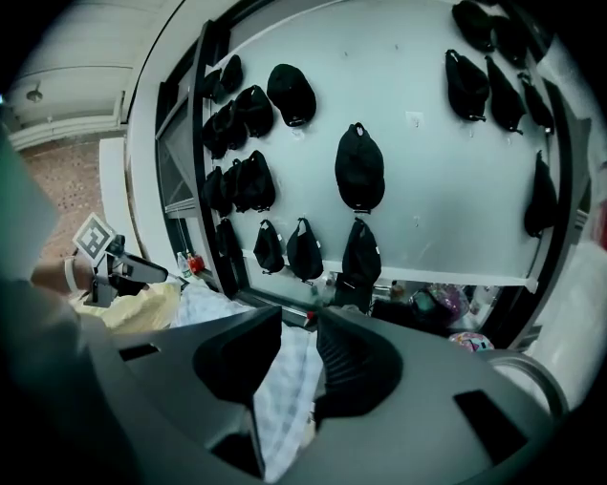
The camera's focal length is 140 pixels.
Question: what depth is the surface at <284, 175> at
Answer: 54.9 cm

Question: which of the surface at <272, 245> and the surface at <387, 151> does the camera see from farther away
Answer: the surface at <272, 245>

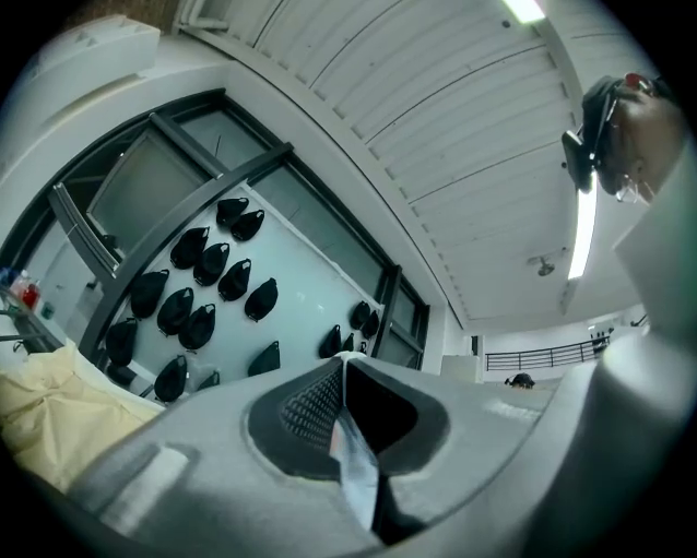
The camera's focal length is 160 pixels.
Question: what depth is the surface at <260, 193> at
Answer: 111.3 cm

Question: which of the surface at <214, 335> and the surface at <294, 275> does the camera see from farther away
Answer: the surface at <294, 275>

